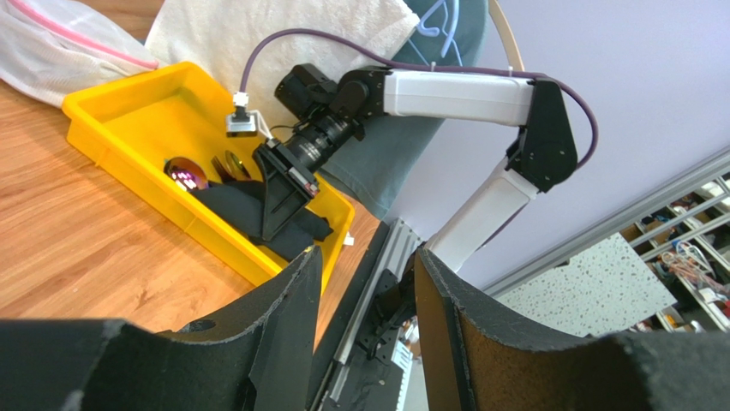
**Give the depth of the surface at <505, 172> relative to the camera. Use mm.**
481 mm

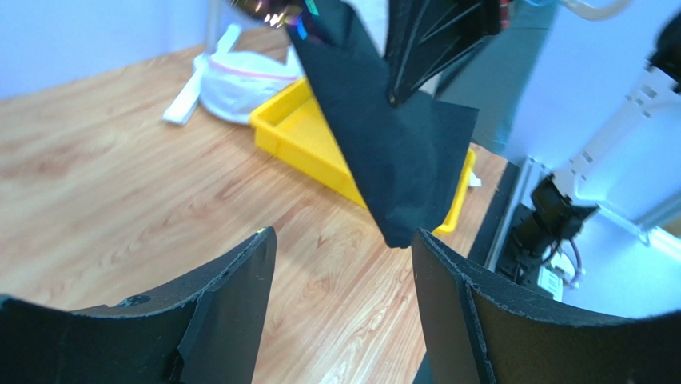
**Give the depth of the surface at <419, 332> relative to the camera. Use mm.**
465 mm

